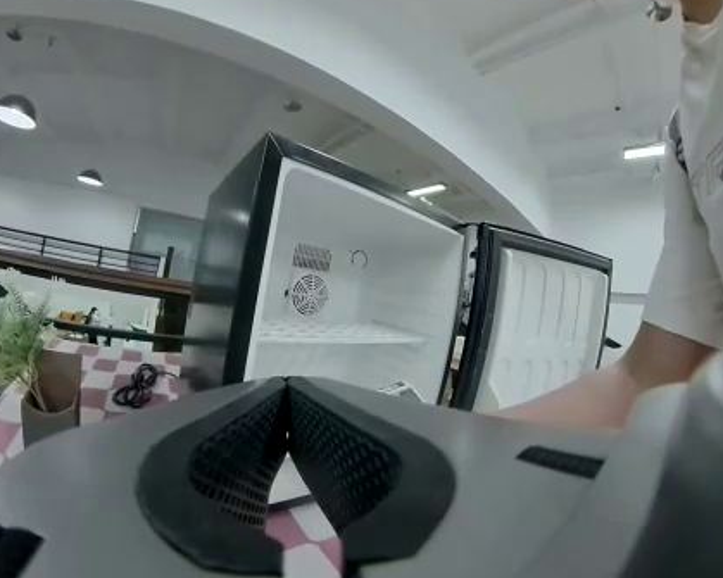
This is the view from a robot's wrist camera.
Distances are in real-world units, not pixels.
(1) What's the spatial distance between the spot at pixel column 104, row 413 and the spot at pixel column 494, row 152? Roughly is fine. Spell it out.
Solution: three hundred twenty-two centimetres
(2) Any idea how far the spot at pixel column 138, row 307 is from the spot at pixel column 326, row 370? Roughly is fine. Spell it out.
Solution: four hundred sixty-five centimetres
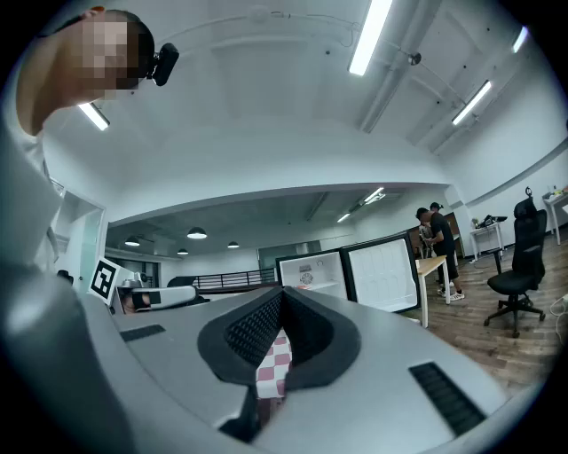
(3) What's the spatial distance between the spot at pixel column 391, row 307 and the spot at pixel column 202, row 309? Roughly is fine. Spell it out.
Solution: ninety-three centimetres
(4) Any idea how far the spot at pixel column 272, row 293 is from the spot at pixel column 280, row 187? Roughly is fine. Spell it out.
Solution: one hundred seventy-seven centimetres
